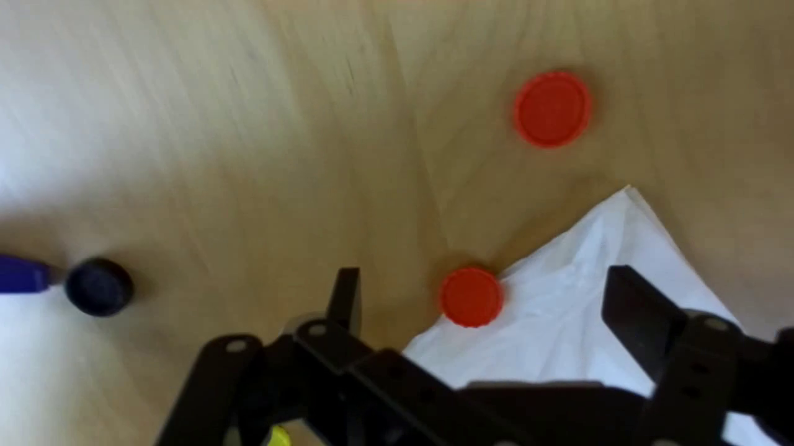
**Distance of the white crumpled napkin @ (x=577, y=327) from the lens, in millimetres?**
Estimated at 237 millimetres.

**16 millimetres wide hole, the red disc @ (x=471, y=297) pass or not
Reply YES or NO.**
NO

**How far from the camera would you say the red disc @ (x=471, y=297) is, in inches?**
8.9 inches or so.

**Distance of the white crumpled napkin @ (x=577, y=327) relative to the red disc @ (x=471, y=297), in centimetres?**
It comes to 6.0 centimetres.

